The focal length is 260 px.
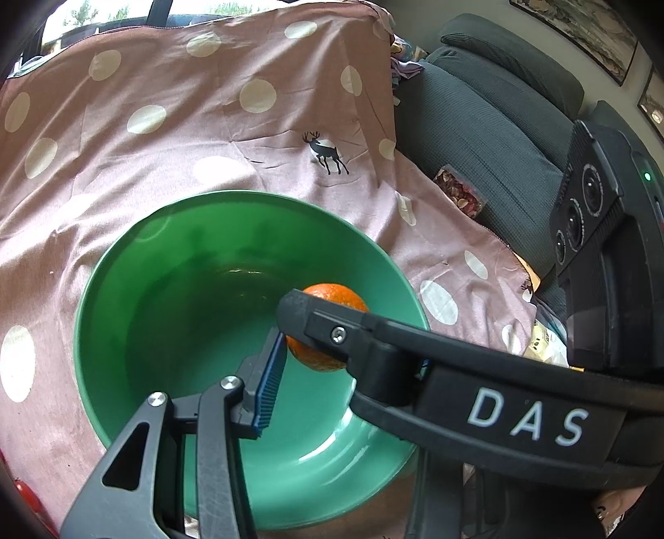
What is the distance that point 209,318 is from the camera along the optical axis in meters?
0.181

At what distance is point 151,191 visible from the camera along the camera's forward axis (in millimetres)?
232

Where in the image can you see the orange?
(338, 296)

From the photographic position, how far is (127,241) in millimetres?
117

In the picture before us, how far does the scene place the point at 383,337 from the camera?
6.1cm

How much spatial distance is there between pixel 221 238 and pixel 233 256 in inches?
0.88

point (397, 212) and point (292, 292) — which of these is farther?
point (397, 212)

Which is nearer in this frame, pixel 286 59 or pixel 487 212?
pixel 286 59

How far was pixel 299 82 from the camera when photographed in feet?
1.223

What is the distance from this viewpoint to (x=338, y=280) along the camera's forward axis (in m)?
0.212

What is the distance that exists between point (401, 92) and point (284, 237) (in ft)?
2.029

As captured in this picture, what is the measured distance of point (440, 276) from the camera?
36.1 centimetres

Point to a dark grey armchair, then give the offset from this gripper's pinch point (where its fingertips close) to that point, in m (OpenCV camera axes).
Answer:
[477,116], offset (0.383, -0.445, 0.370)

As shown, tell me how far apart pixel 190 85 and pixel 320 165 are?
0.287 metres

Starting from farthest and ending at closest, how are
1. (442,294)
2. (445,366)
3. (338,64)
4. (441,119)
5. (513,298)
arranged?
(441,119) → (513,298) → (338,64) → (442,294) → (445,366)

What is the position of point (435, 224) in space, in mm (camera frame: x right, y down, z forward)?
(206, -95, 475)

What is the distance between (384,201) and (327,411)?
33.8 cm

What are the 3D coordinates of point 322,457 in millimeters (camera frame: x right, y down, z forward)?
(-7, 123, 136)

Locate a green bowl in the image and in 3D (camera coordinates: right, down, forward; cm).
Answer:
[137,299], at (-13.6, 1.9, 13.8)

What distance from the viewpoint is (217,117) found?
337 mm
